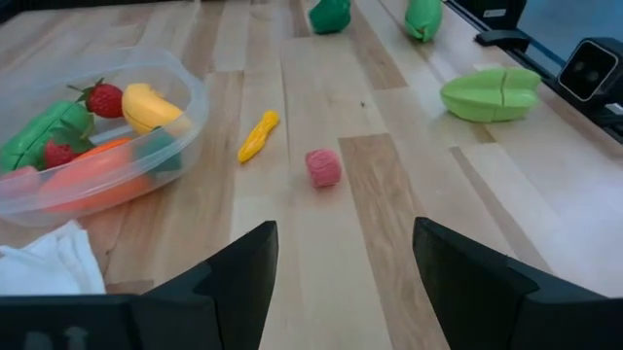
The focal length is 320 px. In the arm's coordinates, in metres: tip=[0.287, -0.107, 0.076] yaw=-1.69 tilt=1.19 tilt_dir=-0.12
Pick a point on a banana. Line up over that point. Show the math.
Banana: at (151, 107)
Going straight down, the gripper lands at: (333, 337)
Error right in the picture ≈ -0.147 m
Error up in the picture ≈ 0.164 m
Picture right, in the arm's axes = (cos(yaw), sin(yaw)) = (cos(-1.69), sin(-1.69)) = (-0.119, -0.993)
Picture up, in the arm's axes = (-sin(yaw), cos(yaw)) = (0.993, -0.119)
Move = error right * picture right + error up * picture up = -0.147 * (-0.119, -0.993) + 0.164 * (0.993, -0.119) = (0.180, 0.126) m
Target = tip + move = (0.287, -0.107) + (0.180, 0.126) = (0.467, 0.019) m
Distance to move = sqrt(0.180^2 + 0.126^2) = 0.220 m
Lined up before the move (within 0.02 m)? 0.220 >= 0.02, so no
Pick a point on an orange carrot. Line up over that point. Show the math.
Orange carrot: at (92, 170)
Going straight down, the gripper lands at: (333, 337)
Error right in the picture ≈ -0.151 m
Error up in the picture ≈ 0.081 m
Picture right, in the arm's axes = (cos(yaw), sin(yaw)) = (cos(-1.69), sin(-1.69)) = (-0.119, -0.993)
Picture up, in the arm's axes = (-sin(yaw), cos(yaw)) = (0.993, -0.119)
Move = error right * picture right + error up * picture up = -0.151 * (-0.119, -0.993) + 0.081 * (0.993, -0.119) = (0.098, 0.140) m
Target = tip + move = (0.287, -0.107) + (0.098, 0.140) = (0.385, 0.033) m
Distance to move = sqrt(0.098^2 + 0.140^2) = 0.171 m
Lined up before the move (within 0.02 m)? 0.171 >= 0.02, so no
